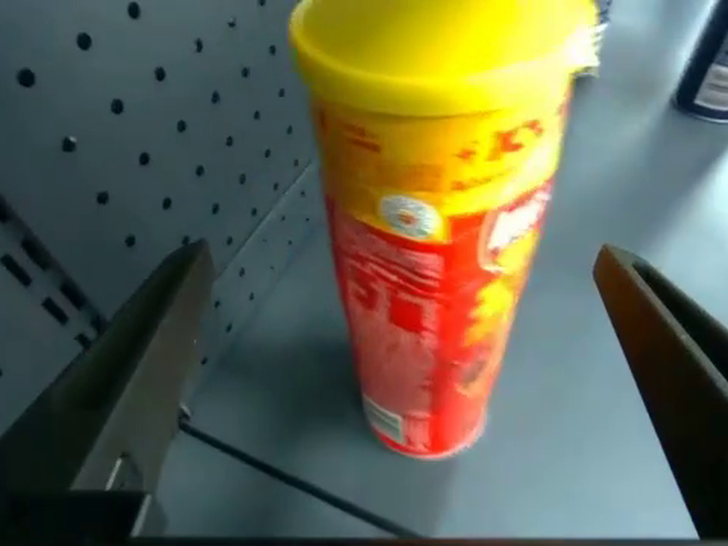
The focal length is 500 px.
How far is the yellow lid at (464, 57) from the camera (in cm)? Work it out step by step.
Physical size ≈ 6.3 cm
Edge pixels: (298, 57), (583, 57)
Apparent size = 583 - 298 = 285 px
Distance from the camera = focal length * physical size / apparent size = 500 * 6.3 / 285 = 11.1 cm
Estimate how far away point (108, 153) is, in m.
0.206
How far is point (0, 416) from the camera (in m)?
0.195
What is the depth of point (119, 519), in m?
0.063
